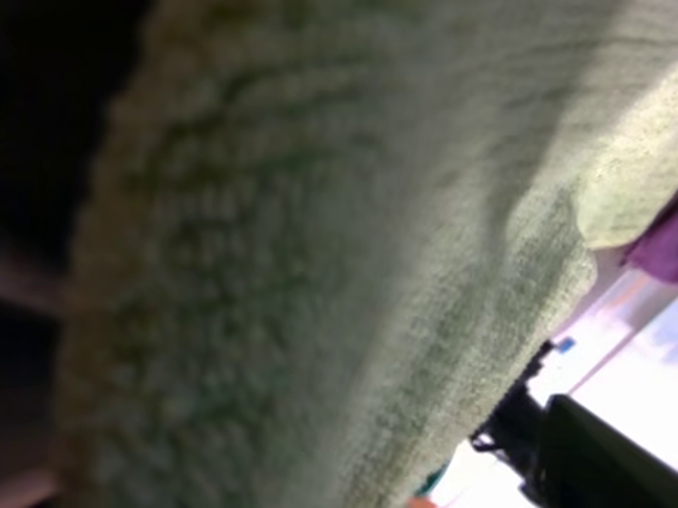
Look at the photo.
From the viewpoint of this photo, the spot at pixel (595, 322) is 330.2 cm away.
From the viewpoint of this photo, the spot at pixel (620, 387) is 314.5 cm away.
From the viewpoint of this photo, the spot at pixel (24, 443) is 6.8 cm away.
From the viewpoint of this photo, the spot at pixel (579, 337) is 333.6 cm away.
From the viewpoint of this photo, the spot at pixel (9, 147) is 4.2 cm away.
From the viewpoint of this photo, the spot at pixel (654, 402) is 301.2 cm away.
